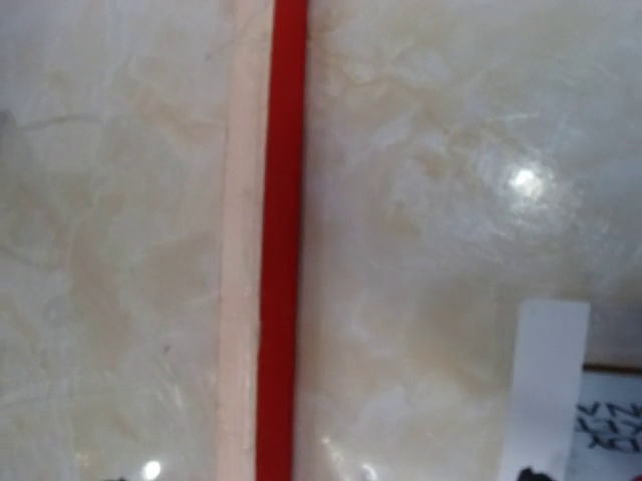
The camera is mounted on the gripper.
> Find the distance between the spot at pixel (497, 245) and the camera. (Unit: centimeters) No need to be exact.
Looking through the camera, the spot at pixel (497, 245) is about 13 centimeters away.
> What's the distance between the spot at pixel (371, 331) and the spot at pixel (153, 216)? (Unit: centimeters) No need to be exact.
The distance separating the spot at pixel (371, 331) and the spot at pixel (153, 216) is roughly 10 centimeters.
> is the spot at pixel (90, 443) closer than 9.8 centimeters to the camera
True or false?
false
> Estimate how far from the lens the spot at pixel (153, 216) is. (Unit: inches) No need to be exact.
The spot at pixel (153, 216) sits 8 inches from the camera.
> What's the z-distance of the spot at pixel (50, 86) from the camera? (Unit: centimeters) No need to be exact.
From where the picture was taken, the spot at pixel (50, 86) is about 25 centimeters away.
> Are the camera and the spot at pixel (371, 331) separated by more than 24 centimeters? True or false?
false
